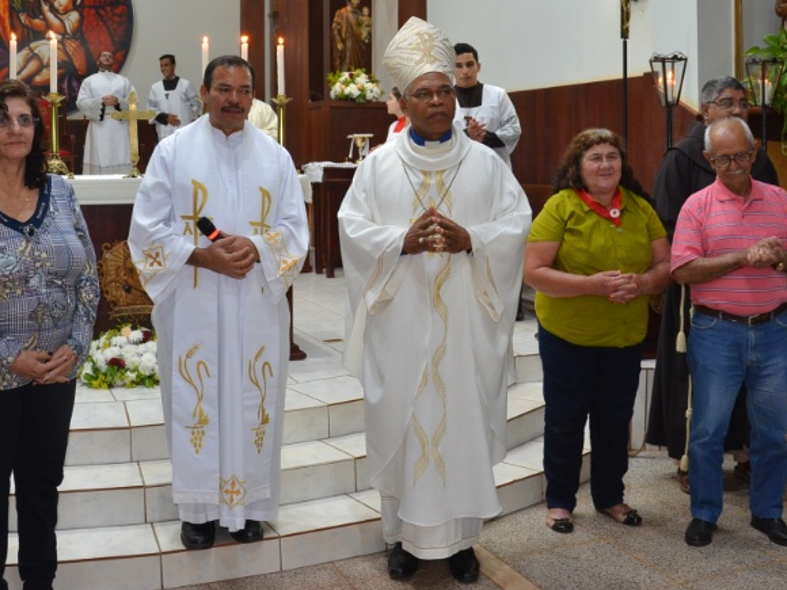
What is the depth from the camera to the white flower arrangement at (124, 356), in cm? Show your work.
Edge pixels: (79, 377), (159, 377)
Actual size parallel to the image plane ≈ 38.3 cm
Size in the image = 159 − 79 = 80 px
Focal length ≈ 990 px
Distance from the camera = focal length × actual size / size in the image = 990 × 38.3 / 80 = 474.0 cm
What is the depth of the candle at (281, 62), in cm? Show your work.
Edge pixels: (280, 35), (280, 96)
Actual size parallel to the image plane ≈ 33.0 cm
Size in the image = 96 − 35 = 61 px
Distance from the camera = focal length × actual size / size in the image = 990 × 33.0 / 61 = 535.6 cm
